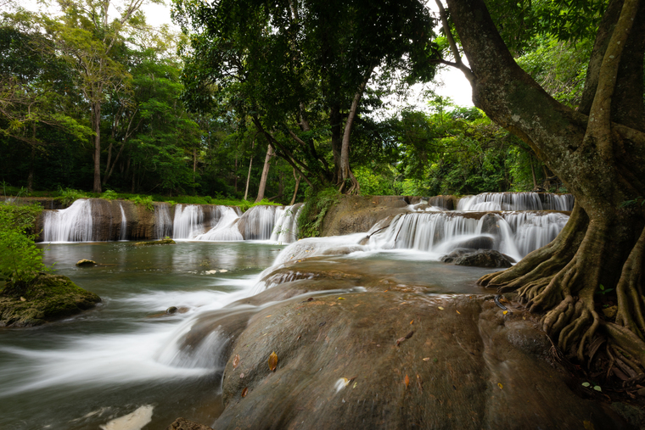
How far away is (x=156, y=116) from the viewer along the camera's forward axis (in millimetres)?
23266

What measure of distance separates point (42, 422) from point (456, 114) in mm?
24814

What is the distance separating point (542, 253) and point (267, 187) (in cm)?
3153

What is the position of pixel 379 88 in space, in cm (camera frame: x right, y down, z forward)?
(265, -585, 1270)

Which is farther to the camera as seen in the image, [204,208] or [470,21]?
[204,208]

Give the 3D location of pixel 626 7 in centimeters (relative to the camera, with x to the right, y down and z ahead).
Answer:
(283, -193, 255)

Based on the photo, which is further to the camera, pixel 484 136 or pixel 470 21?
pixel 484 136

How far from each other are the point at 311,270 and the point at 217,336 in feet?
6.34

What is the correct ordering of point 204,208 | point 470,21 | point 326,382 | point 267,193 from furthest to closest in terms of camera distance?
point 267,193, point 204,208, point 470,21, point 326,382

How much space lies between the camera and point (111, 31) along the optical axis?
754 inches

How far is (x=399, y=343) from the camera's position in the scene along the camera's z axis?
2.06 m

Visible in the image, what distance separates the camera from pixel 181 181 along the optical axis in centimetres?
2447

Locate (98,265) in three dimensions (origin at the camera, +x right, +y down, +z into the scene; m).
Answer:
(-6.58, 1.49, 8.05)

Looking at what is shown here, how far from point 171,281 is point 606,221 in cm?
758

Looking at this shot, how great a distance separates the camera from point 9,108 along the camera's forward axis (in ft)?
47.5

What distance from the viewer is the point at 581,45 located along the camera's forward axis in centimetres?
791

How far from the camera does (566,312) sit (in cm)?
227

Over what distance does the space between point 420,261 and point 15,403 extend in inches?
232

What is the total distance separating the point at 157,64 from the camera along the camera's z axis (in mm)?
23047

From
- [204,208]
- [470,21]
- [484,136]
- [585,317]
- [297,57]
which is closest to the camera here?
[585,317]

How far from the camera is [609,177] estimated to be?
8.01 feet

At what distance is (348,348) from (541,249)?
8.91ft

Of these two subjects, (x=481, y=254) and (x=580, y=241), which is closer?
(x=580, y=241)
